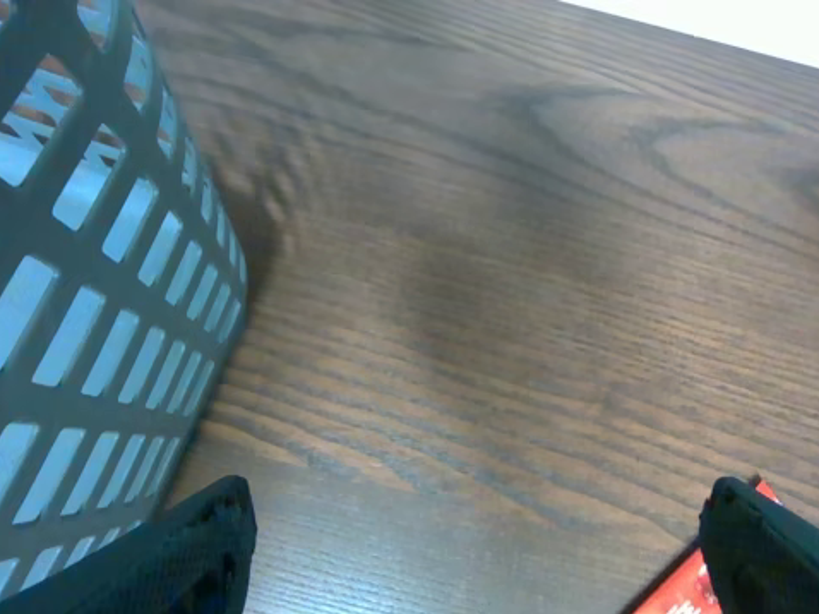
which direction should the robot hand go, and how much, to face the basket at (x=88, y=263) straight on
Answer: Left: 10.1 cm and up: 2.0 cm.
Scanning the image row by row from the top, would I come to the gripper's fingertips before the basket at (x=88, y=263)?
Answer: No.
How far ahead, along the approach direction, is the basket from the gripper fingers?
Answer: 6.4 cm.
